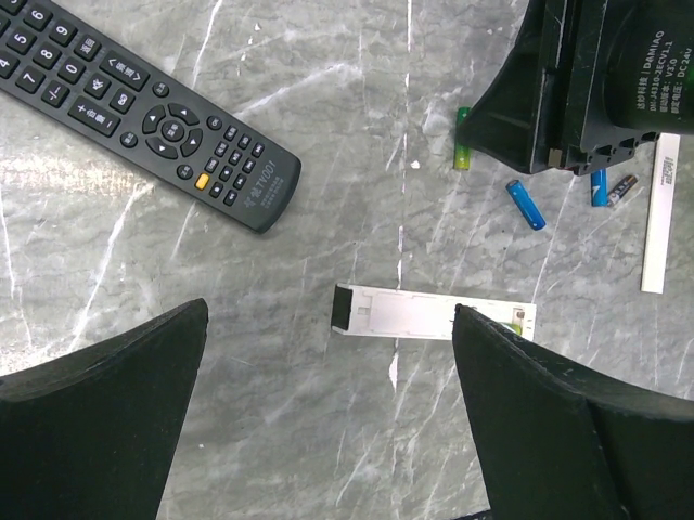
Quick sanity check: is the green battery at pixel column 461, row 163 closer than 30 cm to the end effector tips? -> yes
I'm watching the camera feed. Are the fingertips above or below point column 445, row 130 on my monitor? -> below
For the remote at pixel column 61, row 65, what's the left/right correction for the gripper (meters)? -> 0.124 to the left
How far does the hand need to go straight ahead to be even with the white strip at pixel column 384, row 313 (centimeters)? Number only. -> 5.8
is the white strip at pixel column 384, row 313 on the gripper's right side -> yes
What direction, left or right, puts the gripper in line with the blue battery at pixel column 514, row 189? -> right
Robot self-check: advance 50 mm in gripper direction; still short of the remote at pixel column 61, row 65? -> yes
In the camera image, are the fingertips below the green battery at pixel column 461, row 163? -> yes
